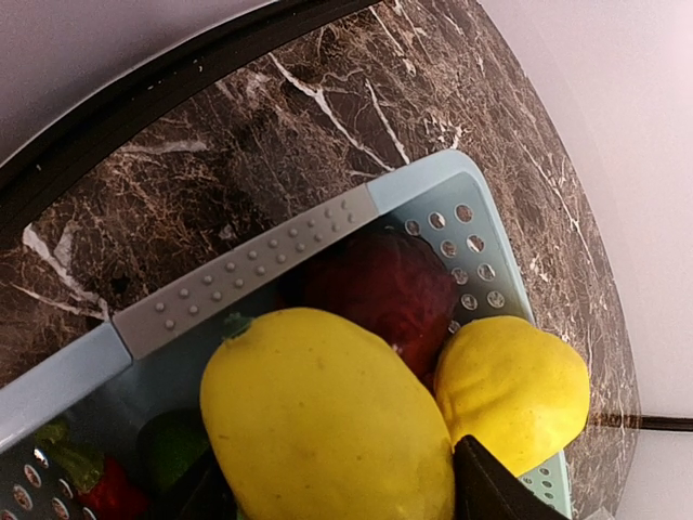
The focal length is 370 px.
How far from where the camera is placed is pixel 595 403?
432 mm

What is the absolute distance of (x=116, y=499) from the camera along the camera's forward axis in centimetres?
9.9

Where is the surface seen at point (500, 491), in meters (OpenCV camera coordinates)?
(0.034, 0.047, 0.062)

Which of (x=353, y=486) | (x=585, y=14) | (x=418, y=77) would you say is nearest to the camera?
(x=353, y=486)

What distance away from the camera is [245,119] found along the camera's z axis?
0.180 meters

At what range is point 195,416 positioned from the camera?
0.438 feet

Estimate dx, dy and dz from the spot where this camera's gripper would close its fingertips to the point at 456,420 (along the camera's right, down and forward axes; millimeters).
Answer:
(40, 2, 26)

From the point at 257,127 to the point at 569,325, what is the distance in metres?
0.399

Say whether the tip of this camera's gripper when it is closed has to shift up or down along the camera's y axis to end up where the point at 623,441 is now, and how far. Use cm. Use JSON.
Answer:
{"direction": "down", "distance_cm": 32.6}

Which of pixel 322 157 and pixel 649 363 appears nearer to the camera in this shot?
pixel 322 157

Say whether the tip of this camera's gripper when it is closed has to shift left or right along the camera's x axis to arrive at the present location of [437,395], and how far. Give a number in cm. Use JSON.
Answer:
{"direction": "right", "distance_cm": 3.5}

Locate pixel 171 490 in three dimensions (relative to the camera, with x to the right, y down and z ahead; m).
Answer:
(-0.035, 0.049, 0.064)

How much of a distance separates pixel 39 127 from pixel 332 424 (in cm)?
21.4

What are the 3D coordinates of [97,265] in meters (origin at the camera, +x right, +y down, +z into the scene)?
(-0.100, 0.002, 0.134)

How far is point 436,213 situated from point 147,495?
0.569 feet

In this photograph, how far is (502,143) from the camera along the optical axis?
32.8 cm

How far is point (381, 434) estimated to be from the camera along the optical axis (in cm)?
7.0

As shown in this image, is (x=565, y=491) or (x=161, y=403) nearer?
(x=161, y=403)

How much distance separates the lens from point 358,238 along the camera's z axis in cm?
14.1

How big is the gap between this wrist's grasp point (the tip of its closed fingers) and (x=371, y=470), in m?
0.030

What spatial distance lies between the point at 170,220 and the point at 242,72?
3.64 inches

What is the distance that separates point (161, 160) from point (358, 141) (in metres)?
0.119

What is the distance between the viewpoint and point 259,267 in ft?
0.287

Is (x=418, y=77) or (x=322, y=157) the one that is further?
(x=418, y=77)

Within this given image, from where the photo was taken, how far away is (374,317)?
0.126 m

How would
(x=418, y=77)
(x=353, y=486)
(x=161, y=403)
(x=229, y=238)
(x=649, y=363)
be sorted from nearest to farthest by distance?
(x=353, y=486) < (x=161, y=403) < (x=229, y=238) < (x=418, y=77) < (x=649, y=363)

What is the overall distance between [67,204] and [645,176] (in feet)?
2.125
